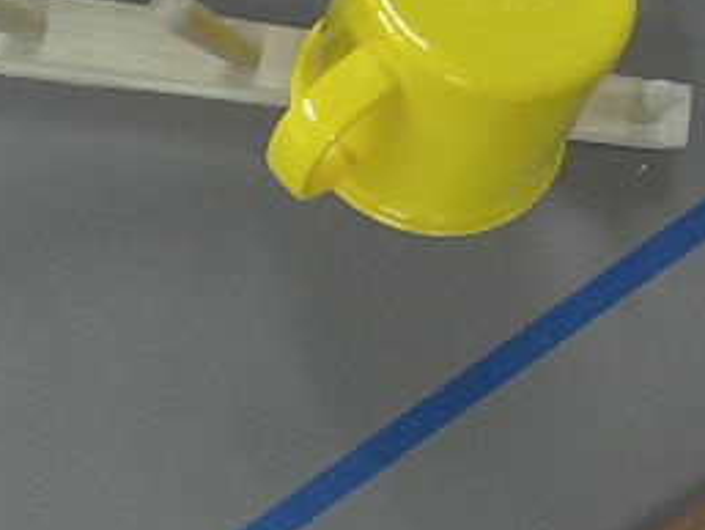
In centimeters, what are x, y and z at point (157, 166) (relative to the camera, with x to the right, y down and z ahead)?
(-6.0, -3.1, 39.5)

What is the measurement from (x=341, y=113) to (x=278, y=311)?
0.398 ft

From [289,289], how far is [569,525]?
4.31 inches

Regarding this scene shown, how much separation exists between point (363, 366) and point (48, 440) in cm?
10.1

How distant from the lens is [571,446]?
1.259 ft

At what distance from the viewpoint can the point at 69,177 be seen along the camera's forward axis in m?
0.398

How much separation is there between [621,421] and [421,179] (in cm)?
11.8

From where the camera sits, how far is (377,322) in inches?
15.33

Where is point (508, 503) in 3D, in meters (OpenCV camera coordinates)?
(0.047, 0.071, 0.386)

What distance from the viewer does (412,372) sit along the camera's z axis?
38.9 cm

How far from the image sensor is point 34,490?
1.319 ft

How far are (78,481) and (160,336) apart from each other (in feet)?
0.169

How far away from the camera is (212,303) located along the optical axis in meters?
0.394

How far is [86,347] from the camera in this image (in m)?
0.399

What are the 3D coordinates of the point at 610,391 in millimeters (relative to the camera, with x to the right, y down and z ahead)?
(77, 37, 382)

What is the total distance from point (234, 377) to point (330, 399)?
3.0 centimetres

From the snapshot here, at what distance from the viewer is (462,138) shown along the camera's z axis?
28.6cm

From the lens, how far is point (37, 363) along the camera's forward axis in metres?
0.401
